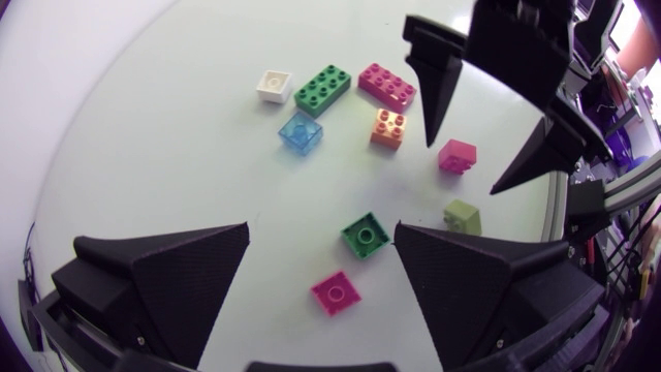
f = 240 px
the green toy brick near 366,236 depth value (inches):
7.5
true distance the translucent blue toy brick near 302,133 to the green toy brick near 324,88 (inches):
2.4
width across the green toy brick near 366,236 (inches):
1.2
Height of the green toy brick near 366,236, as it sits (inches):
0.9
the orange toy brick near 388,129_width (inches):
1.2
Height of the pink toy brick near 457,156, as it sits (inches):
1.2
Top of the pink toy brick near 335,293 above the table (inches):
0.9
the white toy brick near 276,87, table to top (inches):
0.9
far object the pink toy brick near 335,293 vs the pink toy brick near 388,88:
pink toy brick near 388,88
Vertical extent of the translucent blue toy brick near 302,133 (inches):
0.9
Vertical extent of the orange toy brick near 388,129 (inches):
0.9
